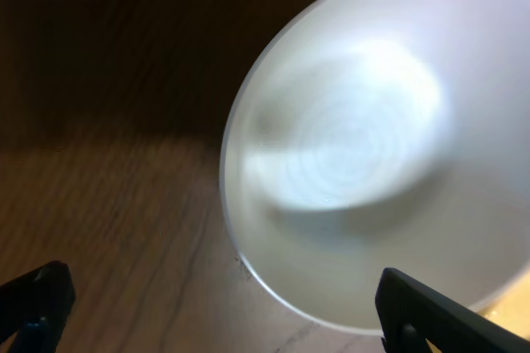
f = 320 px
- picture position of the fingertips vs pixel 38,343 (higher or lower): higher
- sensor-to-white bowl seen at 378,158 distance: 14.7 centimeters
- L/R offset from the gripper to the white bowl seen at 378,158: 7.3 centimeters to the right
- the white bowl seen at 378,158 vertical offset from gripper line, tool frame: 1.7 centimeters up
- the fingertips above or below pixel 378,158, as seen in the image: below
